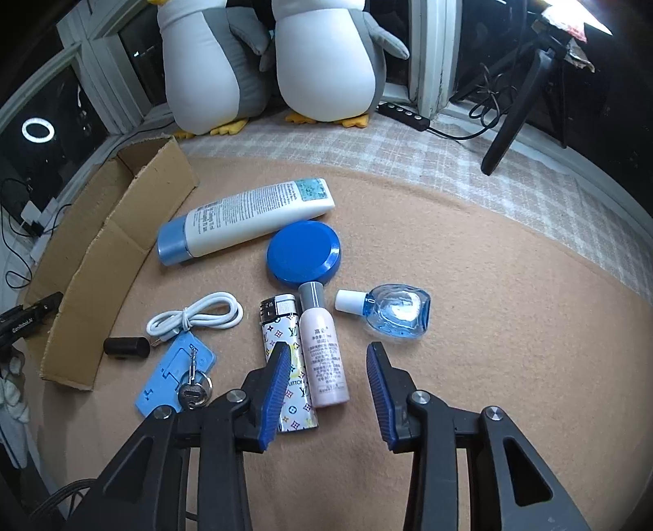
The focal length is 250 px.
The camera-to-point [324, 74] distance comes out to 19.1 cm.
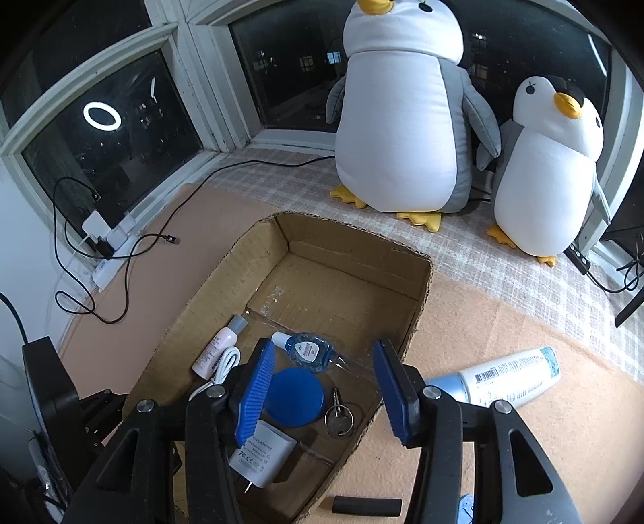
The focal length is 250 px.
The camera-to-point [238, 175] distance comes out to 43.6 cm.
